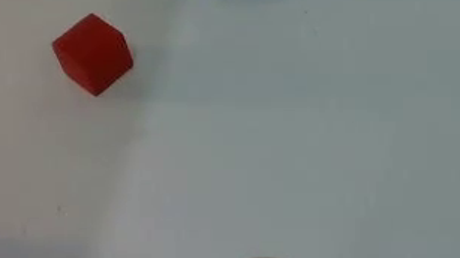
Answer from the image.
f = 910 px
Suppose the robot wants the small red cube at [93, 53] dead centre in its view. Should it rotate the camera right or left?
Left.
If the camera panned left, would the small red cube at [93, 53]'s distance from the centre of the view grow?
No.
